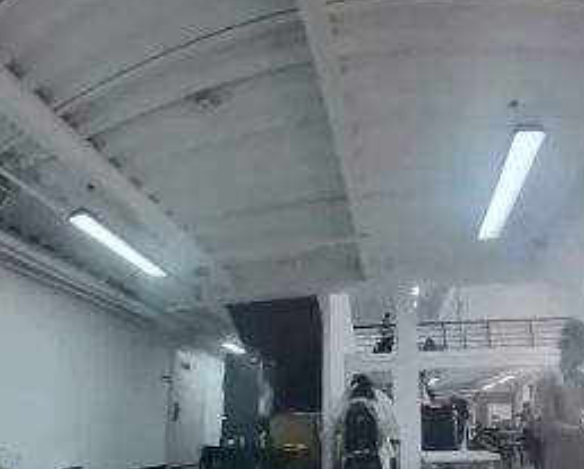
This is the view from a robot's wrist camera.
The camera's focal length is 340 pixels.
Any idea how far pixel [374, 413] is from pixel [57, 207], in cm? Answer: 299.1 cm
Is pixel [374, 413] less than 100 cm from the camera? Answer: no
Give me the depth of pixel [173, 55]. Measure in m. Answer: 1.825 m
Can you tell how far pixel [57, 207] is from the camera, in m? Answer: 2.596 m
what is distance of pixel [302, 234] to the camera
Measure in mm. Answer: 3351 mm
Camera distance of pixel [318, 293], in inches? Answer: 156.7 in
